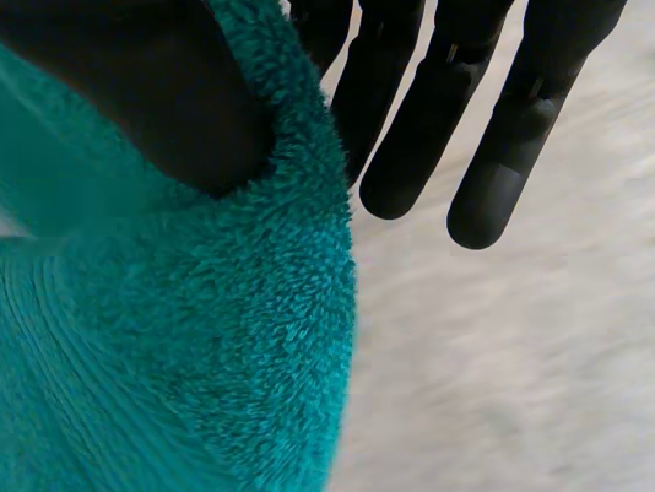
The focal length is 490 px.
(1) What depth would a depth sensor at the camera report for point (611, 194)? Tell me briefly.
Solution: Close to 59.8cm.
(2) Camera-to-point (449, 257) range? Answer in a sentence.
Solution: The camera is 57.5cm from point (449, 257).
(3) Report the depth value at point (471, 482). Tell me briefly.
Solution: Approximately 50.3cm.
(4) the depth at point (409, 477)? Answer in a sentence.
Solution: Point (409, 477) sits about 51.3cm away.
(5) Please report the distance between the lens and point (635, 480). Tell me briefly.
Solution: Somewhere near 49.1cm.
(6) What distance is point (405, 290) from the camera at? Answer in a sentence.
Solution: I'd estimate 56.8cm.
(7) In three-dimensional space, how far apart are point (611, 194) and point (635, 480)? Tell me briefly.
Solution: About 32.3cm, straight-line.
